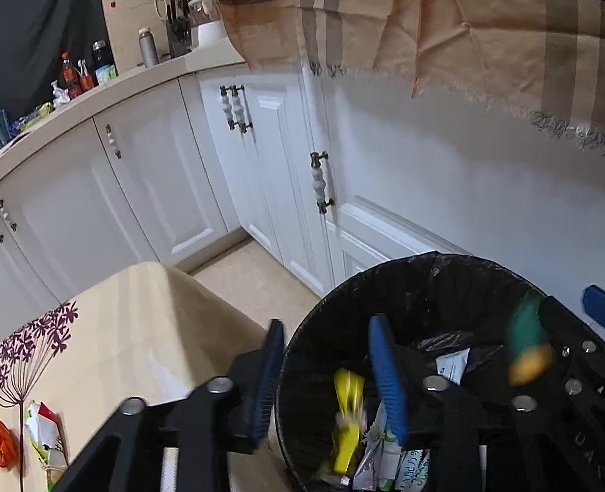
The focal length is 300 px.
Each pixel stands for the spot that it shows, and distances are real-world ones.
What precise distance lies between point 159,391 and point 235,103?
24.03 inches

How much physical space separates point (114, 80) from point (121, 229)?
2.438ft

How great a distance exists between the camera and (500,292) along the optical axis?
25.2cm

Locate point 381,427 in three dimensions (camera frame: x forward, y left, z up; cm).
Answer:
(23.9, -7.1, -17.0)

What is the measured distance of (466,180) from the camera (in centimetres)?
28.4

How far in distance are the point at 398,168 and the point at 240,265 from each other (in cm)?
87.5

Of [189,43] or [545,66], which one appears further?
[189,43]

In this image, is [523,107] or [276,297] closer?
[523,107]

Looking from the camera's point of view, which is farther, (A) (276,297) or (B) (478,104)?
(A) (276,297)

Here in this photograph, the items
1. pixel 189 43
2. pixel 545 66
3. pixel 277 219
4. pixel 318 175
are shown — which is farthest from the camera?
pixel 189 43

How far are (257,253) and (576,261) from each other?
1.060m

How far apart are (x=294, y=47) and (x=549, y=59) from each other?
0.302 metres

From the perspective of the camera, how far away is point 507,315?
248mm

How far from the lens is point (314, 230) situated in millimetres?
658

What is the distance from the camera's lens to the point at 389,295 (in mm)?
297

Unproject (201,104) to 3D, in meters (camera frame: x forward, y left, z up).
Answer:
(0.861, 0.333, 0.453)

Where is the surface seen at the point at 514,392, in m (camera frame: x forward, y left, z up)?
(0.214, -0.205, -0.144)

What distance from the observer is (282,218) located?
0.781 m

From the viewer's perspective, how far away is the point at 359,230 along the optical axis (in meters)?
0.508

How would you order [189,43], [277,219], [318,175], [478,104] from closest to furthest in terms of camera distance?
[478,104] → [318,175] → [277,219] → [189,43]

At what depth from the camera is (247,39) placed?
317mm

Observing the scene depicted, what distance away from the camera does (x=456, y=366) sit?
27.1 cm

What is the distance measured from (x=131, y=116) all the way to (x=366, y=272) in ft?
2.799
